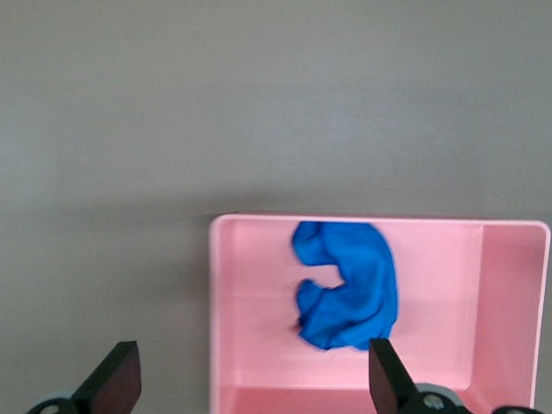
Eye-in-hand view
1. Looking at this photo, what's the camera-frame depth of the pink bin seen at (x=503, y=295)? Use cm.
43.1 cm
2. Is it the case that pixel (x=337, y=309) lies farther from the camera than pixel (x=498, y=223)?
yes
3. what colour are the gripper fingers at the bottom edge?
black
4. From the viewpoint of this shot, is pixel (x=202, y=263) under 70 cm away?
yes
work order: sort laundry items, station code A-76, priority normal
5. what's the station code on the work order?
A-76
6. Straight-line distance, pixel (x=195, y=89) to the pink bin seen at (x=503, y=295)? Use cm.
41.9 cm
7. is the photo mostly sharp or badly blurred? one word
sharp
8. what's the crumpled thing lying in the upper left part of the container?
a piece of cloth
